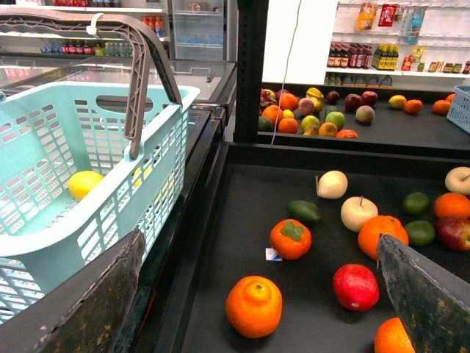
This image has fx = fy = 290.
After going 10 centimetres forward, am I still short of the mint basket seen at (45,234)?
no
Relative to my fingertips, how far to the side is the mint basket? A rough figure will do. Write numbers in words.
thirteen centimetres to the left
